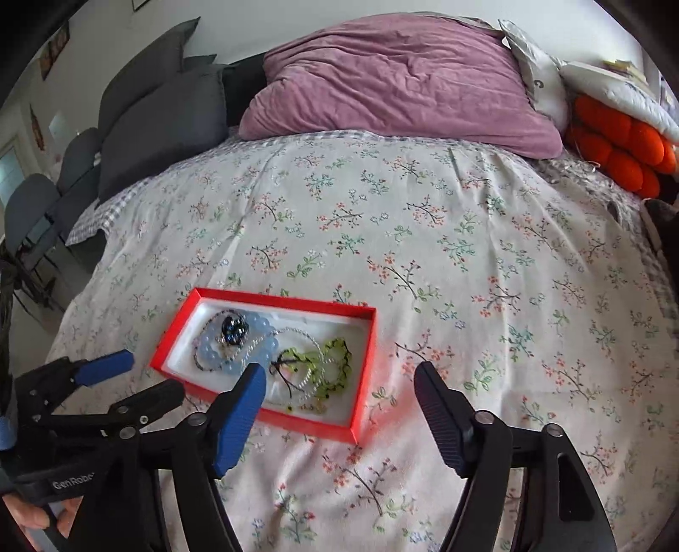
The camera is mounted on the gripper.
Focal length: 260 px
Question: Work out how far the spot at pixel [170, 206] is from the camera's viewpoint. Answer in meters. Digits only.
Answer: 0.435

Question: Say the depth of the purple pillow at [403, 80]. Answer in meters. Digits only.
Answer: 0.426

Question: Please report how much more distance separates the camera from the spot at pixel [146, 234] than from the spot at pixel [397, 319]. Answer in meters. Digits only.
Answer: 0.201

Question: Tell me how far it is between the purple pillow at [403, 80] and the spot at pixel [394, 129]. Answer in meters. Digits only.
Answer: 0.137

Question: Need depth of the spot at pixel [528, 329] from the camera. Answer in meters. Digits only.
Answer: 0.212

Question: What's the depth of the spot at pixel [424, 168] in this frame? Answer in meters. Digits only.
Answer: 0.346

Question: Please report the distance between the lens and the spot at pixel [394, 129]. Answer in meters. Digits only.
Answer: 0.474

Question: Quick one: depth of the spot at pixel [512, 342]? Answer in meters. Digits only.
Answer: 0.208

